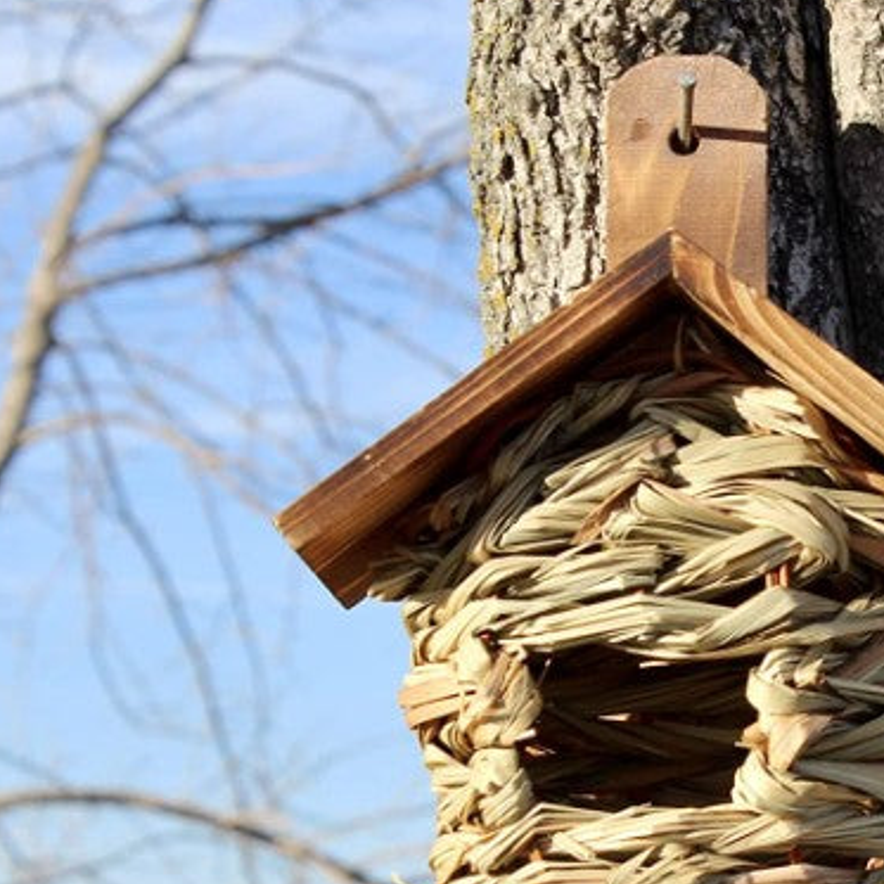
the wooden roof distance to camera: 26.9 in
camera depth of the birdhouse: 26.3 in
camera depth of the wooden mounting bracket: 28.4 in
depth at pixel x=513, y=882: 26.5 in
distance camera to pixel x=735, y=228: 28.4 in
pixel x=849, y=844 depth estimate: 26.4 in
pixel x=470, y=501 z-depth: 27.6 in
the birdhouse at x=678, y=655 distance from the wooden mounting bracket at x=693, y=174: 5.0 in
